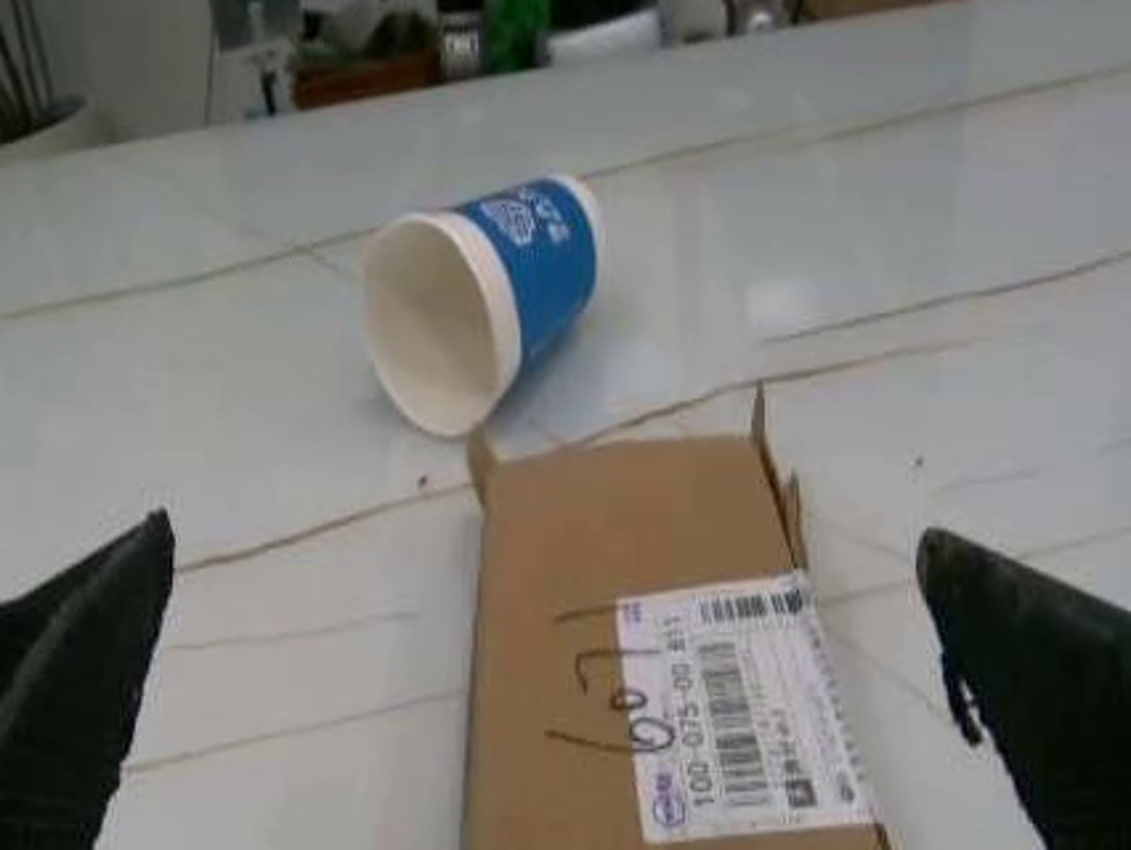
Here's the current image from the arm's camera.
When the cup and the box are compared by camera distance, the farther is the cup.
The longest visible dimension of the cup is 11.8 centimeters.
